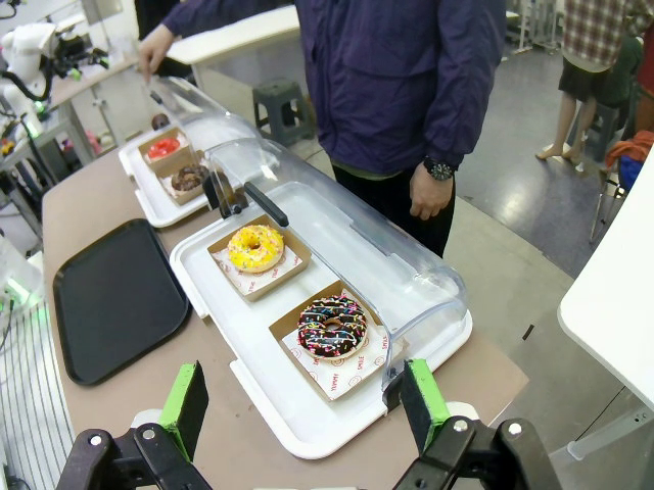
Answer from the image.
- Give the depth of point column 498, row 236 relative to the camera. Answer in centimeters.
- Looks like 171.8 cm.
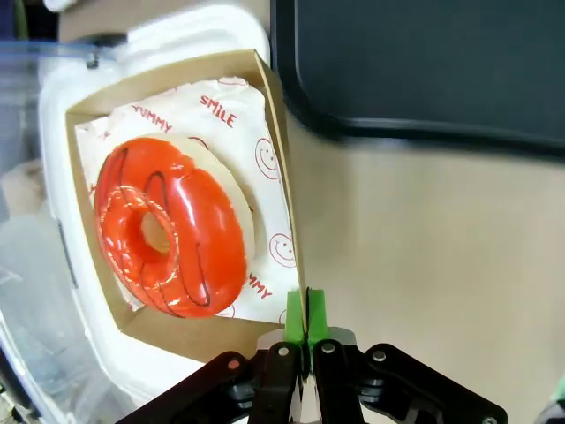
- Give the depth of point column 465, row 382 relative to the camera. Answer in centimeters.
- Looks like 23.4 cm.
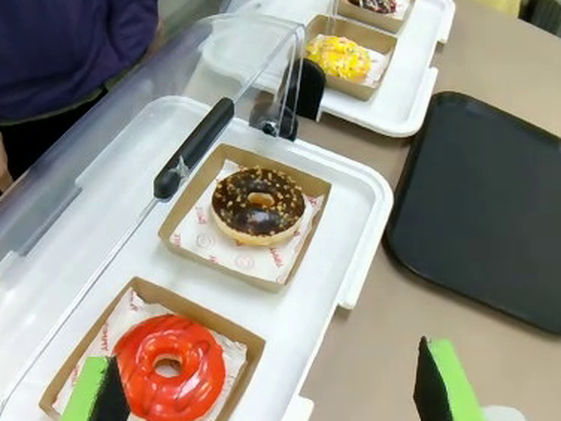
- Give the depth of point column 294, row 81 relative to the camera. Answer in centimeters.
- Looks like 56.8 cm.
